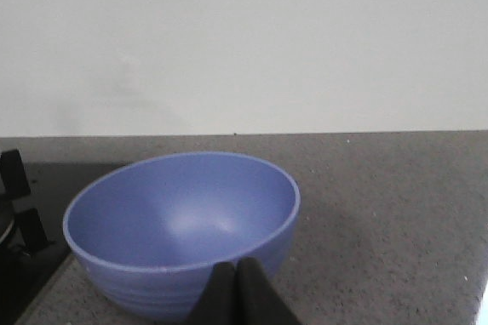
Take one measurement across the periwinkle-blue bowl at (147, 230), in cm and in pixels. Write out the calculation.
Actual span ≈ 14.3 cm
Opposite edges: (88, 274), (289, 175)
Span in pixels = √((289 − 88)² + (274 − 175)²) = 224 px
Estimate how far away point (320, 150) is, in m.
0.503
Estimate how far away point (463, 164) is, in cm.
44.9
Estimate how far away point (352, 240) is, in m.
0.340
